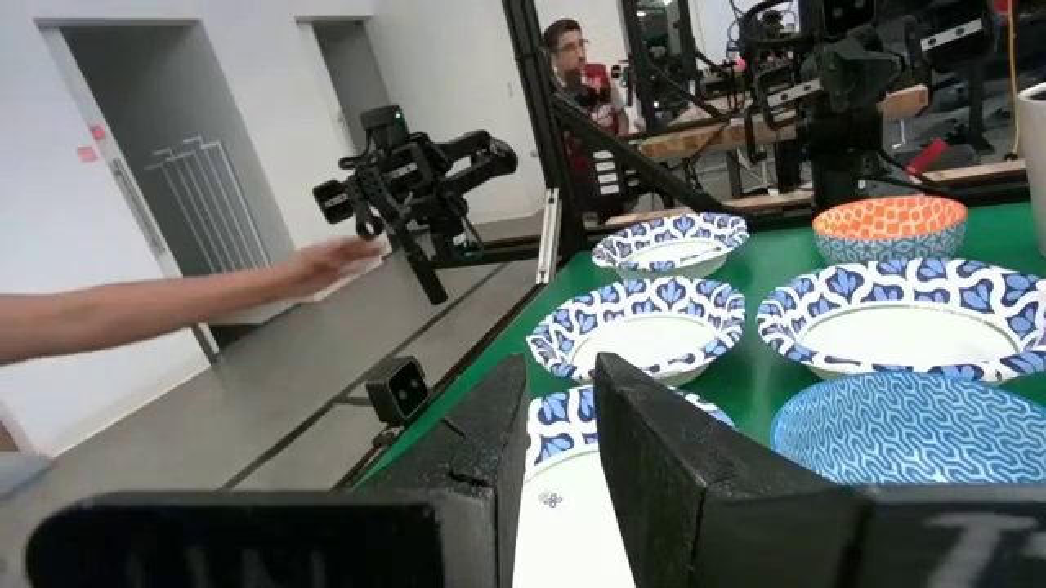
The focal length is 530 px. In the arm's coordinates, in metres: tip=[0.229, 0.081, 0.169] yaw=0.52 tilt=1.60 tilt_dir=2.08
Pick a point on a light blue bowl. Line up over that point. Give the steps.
Light blue bowl: pixel (873, 427)
Where the gripper would land: below the image
Error right in the image ≈ 0.134 m
Error up in the image ≈ 0.130 m
Image right, in the arm's axes = (cos(yaw), sin(yaw)) = (cos(0.52), sin(0.52)) = (0.868, 0.497)
Image up, in the arm's axes = (-sin(yaw), cos(yaw)) = (-0.497, 0.868)
Move = error right × image right + error up × image up = 0.134 × (0.868, 0.497) + 0.130 × (-0.497, 0.868) = (0.052, 0.179) m
New position = tip + move = (0.229, 0.081) + (0.052, 0.179) = (0.281, 0.260) m
Distance to move = √(0.052² + 0.179²) = 0.186 m
Lined up to begin with (within 0.02 m)? 0.186 ≥ 0.02, so no
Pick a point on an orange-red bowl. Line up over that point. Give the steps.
Orange-red bowl: pixel (927, 234)
Where the gripper would land: below the image
Error right in the image ≈ 0.279 m
Error up in the image ≈ 0.296 m
Image right, in the arm's axes = (cos(yaw), sin(yaw)) = (cos(0.52), sin(0.52)) = (0.868, 0.497)
Image up, in the arm's axes = (-sin(yaw), cos(yaw)) = (-0.497, 0.868)
Move = error right × image right + error up × image up = 0.279 × (0.868, 0.497) + 0.296 × (-0.497, 0.868) = (0.095, 0.396) m
New position = tip + move = (0.229, 0.081) + (0.095, 0.396) = (0.324, 0.477) m
Distance to move = √(0.095² + 0.396²) = 0.407 m
Lined up to begin with (within 0.02 m)? 0.407 ≥ 0.02, so no
